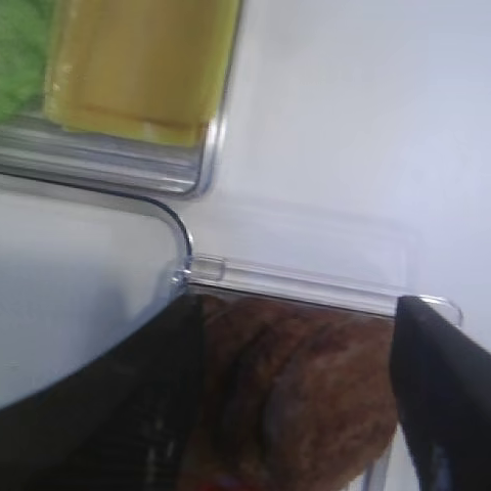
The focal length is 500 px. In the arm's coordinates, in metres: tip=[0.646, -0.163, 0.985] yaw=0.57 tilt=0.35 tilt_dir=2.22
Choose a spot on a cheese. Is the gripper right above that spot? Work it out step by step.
Cheese: at (137, 69)
Where the gripper would land: (305, 267)
Gap right in the picture ≈ -0.077 m
Gap up in the picture ≈ 0.095 m
Picture right, in the arm's axes = (cos(yaw), sin(yaw)) = (cos(0.57), sin(0.57)) = (0.842, 0.540)
Picture up, in the arm's axes = (-sin(yaw), cos(yaw)) = (-0.540, 0.842)
Move = gap right * picture right + gap up * picture up = -0.077 * (0.842, 0.540) + 0.095 * (-0.540, 0.842) = (-0.116, 0.038) m
Goal = tip + move = (0.646, -0.163) + (-0.116, 0.038) = (0.530, -0.125) m
Distance to move = sqrt((-0.116)^2 + 0.038^2) = 0.122 m
Lined up (within 0.02 m)? 0.122 >= 0.02, so no
